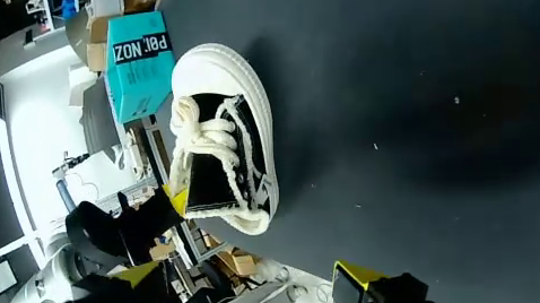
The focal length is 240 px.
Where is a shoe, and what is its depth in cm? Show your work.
Pixel: (221, 122)
Edge pixels: (176, 139), (271, 139)
Apparent size = 271 - 176 = 95 px
Physical size ~ 9.9 cm
Depth = focal length * physical size / apparent size = 240 * 9.9 / 95 = 25.0 cm
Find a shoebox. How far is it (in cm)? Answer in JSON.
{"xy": [141, 61], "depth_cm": 47.6}
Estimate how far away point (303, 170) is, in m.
0.309
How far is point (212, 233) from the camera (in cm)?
74.9
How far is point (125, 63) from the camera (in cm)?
45.6
